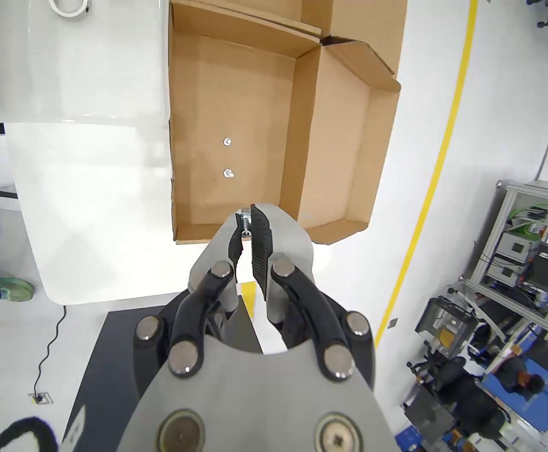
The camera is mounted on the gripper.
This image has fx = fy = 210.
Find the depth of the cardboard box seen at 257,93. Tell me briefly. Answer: Around 35.1 cm.
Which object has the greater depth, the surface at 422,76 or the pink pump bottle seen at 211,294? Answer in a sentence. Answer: I don't see the pink pump bottle anywhere in the frame.
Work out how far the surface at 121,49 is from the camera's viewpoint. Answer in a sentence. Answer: Its depth is about 27.2 cm.
